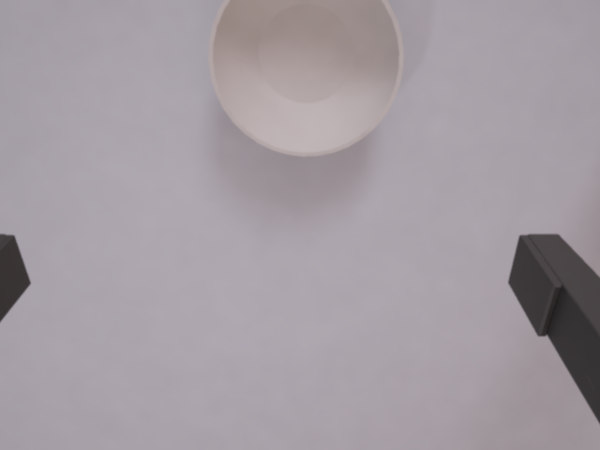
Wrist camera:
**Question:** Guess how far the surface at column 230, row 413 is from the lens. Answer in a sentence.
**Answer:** From the viewpoint of this photo, the surface at column 230, row 413 is 55.8cm away.

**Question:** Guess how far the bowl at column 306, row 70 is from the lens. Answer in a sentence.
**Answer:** From the viewpoint of this photo, the bowl at column 306, row 70 is 37.6cm away.

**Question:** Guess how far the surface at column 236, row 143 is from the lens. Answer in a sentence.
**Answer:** From the viewpoint of this photo, the surface at column 236, row 143 is 40.9cm away.

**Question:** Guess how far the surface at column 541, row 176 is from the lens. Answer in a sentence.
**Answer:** From the viewpoint of this photo, the surface at column 541, row 176 is 42.0cm away.

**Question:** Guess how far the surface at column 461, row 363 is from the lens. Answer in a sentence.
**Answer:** From the viewpoint of this photo, the surface at column 461, row 363 is 52.1cm away.

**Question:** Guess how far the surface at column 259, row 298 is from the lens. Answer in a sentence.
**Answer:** From the viewpoint of this photo, the surface at column 259, row 298 is 48.2cm away.

